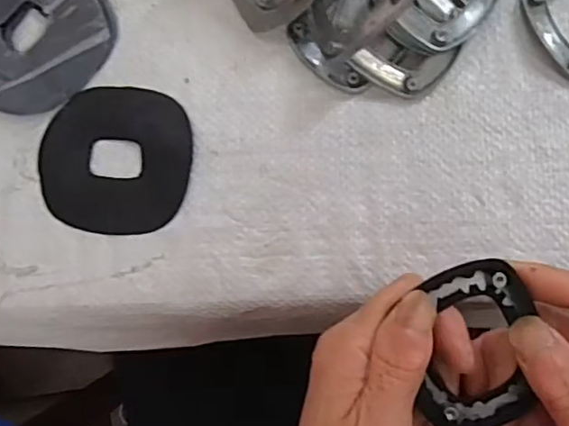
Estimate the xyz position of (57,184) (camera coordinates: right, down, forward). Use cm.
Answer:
(-11.9, -1.5, 31.8)

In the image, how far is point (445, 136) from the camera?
29.0 centimetres

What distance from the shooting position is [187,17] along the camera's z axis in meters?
0.32

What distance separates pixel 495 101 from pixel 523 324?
11.8 cm

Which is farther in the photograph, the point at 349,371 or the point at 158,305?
the point at 158,305

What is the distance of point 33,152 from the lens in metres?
0.32

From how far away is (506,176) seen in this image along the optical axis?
282mm

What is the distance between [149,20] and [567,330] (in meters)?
0.26

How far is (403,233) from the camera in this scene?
0.29m

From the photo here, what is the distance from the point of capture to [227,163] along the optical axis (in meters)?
0.30

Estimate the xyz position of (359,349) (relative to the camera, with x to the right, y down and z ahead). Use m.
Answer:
(0.029, 0.052, 0.220)

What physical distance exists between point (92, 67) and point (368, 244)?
0.17 metres

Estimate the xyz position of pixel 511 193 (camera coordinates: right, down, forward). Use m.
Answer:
(0.110, -0.009, 0.281)

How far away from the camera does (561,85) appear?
28.4 cm

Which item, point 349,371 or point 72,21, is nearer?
point 349,371

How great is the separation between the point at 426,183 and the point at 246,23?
0.408ft

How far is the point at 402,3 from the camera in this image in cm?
25.4

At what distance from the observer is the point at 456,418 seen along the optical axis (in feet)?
0.73

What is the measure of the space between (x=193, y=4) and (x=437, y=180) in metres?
0.16

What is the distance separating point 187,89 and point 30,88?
0.08 meters
